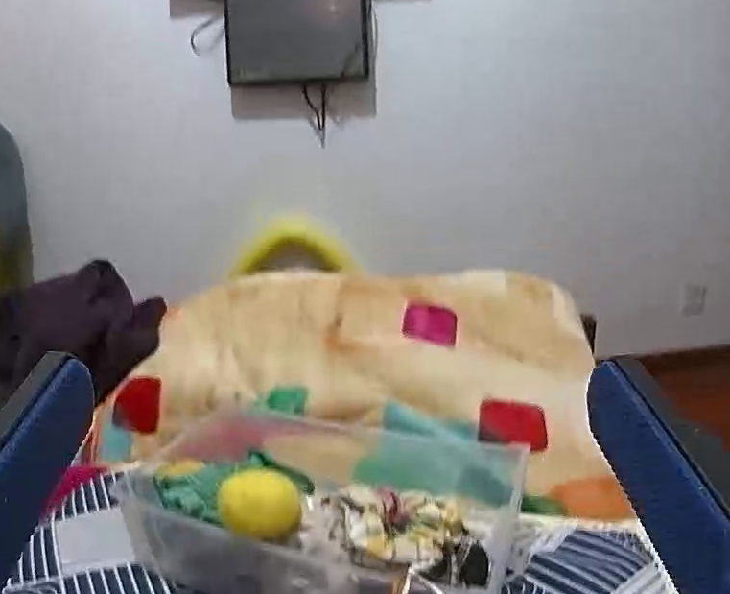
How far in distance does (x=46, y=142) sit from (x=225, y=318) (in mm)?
1182

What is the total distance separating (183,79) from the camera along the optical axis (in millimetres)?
1584

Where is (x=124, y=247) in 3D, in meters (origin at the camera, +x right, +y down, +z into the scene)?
(-0.760, -0.142, 1.768)

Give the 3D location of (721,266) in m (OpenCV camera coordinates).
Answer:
(1.175, -0.056, 1.703)

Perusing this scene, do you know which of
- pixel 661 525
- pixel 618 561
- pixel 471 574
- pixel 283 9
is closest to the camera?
pixel 661 525

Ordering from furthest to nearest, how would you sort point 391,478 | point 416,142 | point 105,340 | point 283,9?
point 416,142 → point 283,9 → point 105,340 → point 391,478

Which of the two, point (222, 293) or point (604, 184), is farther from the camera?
point (604, 184)

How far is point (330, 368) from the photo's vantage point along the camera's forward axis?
83.8cm

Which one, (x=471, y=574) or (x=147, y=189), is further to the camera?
(x=147, y=189)

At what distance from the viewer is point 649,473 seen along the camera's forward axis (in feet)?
0.32

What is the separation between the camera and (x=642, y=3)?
1437 millimetres

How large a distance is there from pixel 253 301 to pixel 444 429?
42.1 cm

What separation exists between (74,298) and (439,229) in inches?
42.21

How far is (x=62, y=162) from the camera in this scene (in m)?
1.68

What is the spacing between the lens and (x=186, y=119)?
162.4cm

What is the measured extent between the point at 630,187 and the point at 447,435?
1261mm

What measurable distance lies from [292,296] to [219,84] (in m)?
0.90

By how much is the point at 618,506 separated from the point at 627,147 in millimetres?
1326

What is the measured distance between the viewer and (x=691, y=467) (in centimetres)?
8.7

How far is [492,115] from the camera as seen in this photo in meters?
1.58

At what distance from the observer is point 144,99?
160.8 centimetres

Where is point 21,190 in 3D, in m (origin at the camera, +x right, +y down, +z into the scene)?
(-1.093, -0.305, 1.642)

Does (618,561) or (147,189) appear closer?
(618,561)
